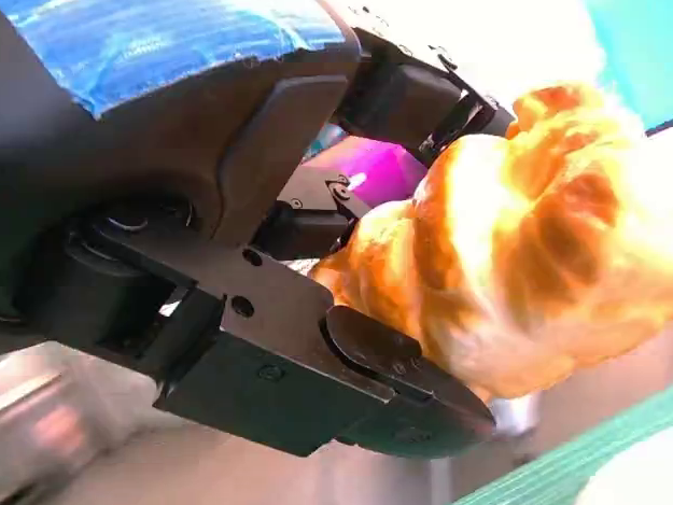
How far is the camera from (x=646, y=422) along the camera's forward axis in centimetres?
36.2

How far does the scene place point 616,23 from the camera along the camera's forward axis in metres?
0.84

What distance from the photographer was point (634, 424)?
0.37 m

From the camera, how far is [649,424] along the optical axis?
36.0 cm

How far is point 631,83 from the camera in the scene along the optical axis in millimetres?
852

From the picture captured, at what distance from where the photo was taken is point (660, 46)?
0.83 meters
